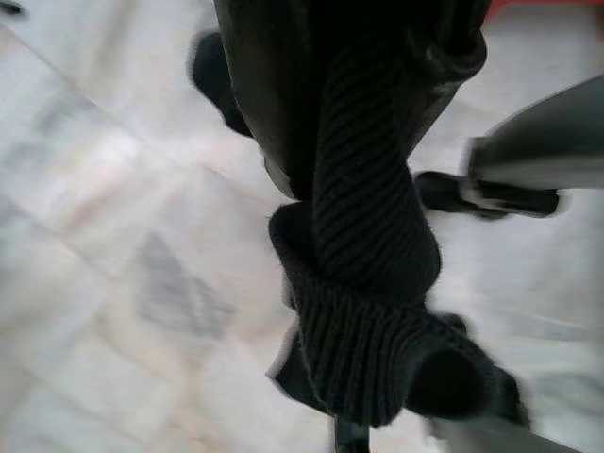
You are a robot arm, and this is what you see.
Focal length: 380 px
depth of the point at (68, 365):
835 mm.
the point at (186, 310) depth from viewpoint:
763 mm.
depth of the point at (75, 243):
796 mm.
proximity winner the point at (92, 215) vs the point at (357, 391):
The point at (357, 391).
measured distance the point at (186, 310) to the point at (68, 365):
329 mm.
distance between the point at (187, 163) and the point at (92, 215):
233 mm.
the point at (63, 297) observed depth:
819 mm.
